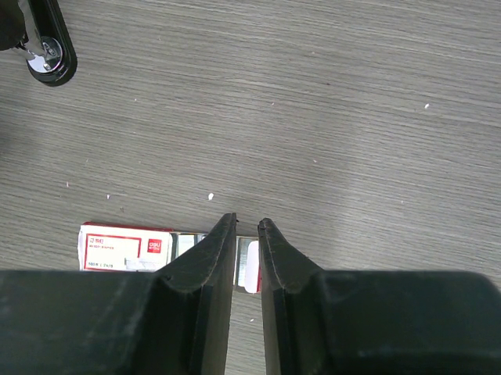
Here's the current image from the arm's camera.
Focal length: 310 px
approach-axis distance from the jaw tips to the red-and-white staple box seen at (125, 246): 2.7 centimeters.
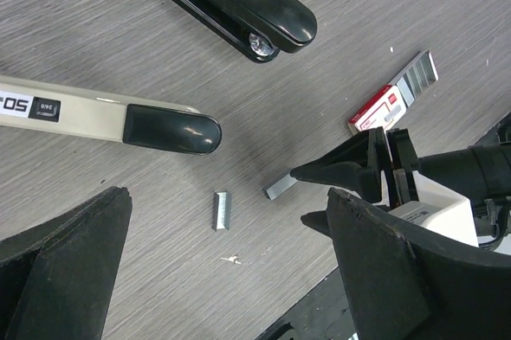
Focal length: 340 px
approach-axis distance from the jaw tips to the red-and-white staple box seen at (381, 103): 18.7 centimeters.
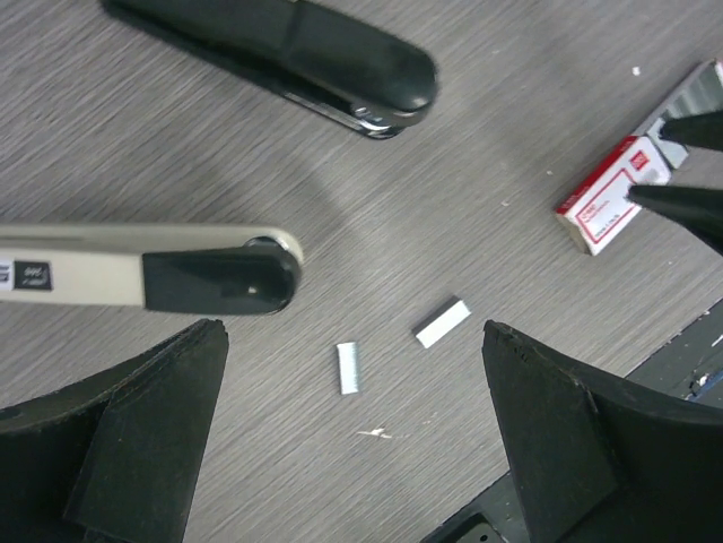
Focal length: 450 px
approach-axis distance from the jaw tips to the staples seen at (348, 368): 4.8 centimeters.
